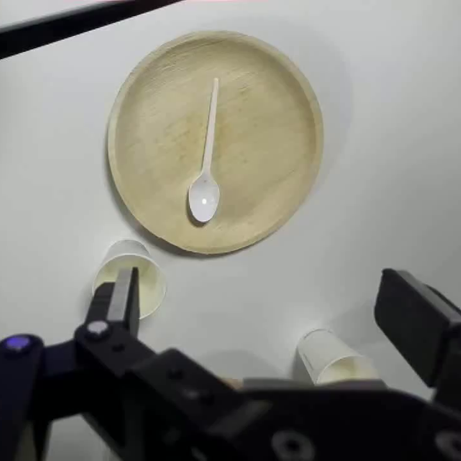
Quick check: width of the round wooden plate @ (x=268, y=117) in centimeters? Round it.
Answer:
25 cm
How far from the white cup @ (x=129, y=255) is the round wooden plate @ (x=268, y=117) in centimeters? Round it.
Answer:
22 cm
